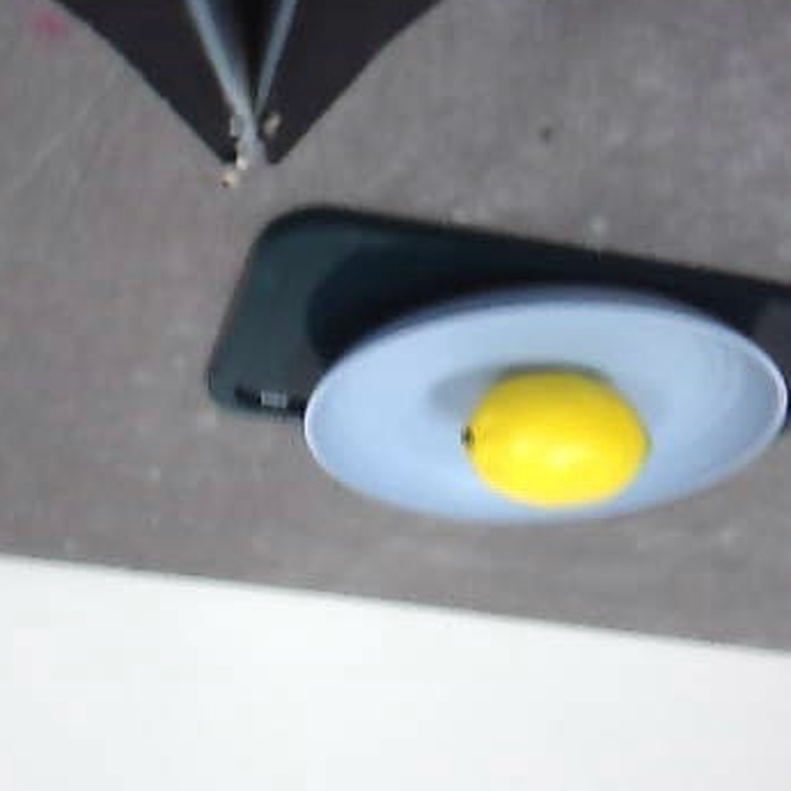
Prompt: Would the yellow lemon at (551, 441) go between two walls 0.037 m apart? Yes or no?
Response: No

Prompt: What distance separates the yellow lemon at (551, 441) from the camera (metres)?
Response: Approx. 0.414 m

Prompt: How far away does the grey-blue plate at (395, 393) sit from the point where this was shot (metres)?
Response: Approx. 0.467 m

